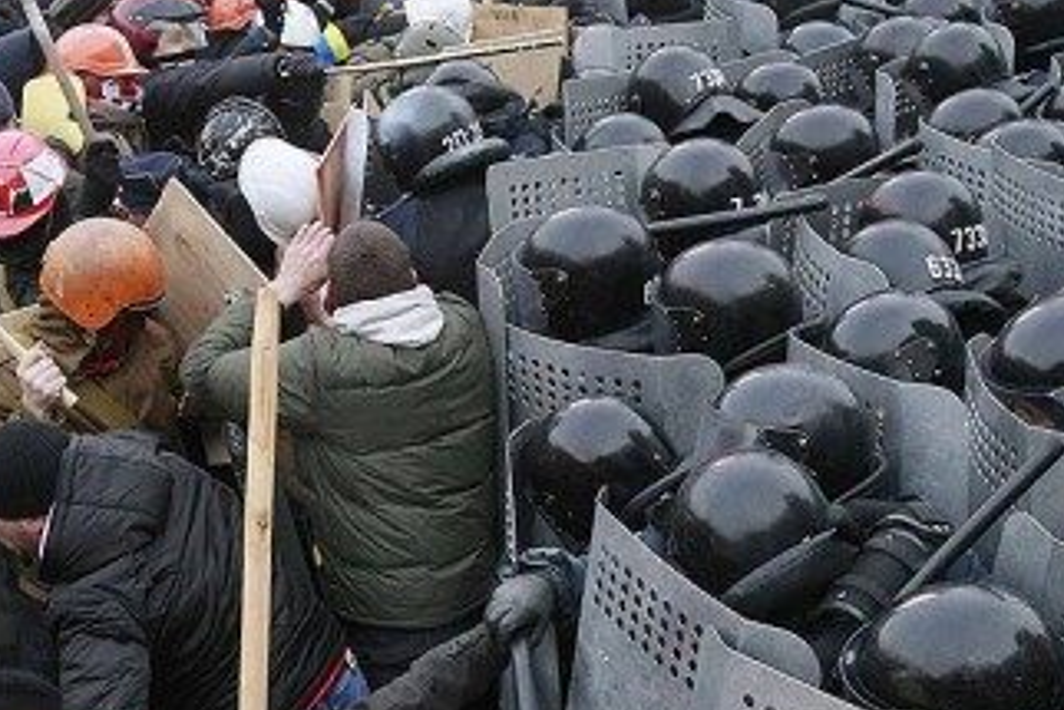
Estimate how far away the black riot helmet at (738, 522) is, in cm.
451.2
